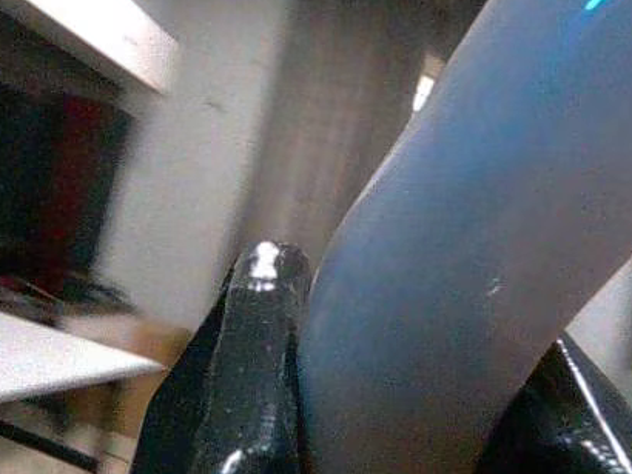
Input: what is distance between the point at (28, 368) and the point at (571, 422)
In centimetres, please.
Output: 95.7
Input: Camera-to-point at (62, 376) range in centimetres?
Output: 89.1
Input: What's the camera's distance to the point at (555, 348) in centimetres?
Output: 6.4
Input: Is the point at (361, 467) more distant from the camera than 10 cm? Reply YES or NO.
Output: NO
Input: Where along the depth axis is the point at (571, 422), counting from the camera in centimetres?
Output: 5.7
Input: Order the point at (28, 368) and the point at (350, 328) by distance to the camera: which is closest?
Output: point at (350, 328)
Input: Where along the depth axis is the point at (621, 248), counting from the camera in centimetres?
Output: 6.0
